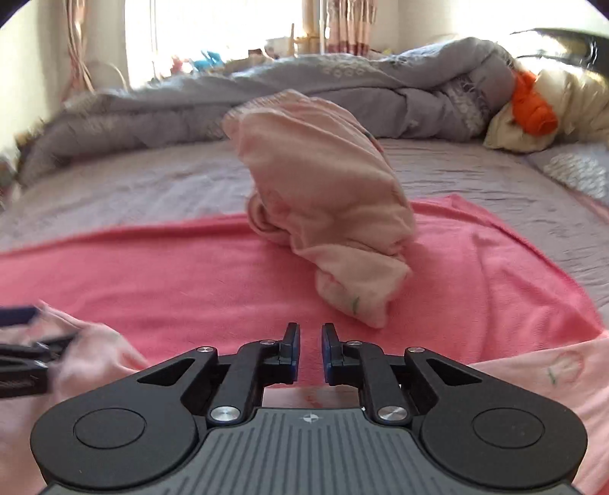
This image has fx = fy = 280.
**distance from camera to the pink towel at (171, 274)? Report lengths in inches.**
It's about 9.4 in away.

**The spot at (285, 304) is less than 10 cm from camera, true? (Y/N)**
N

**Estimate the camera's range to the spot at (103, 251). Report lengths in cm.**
Estimated at 26.7 cm.

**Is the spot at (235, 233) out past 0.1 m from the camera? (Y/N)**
Y

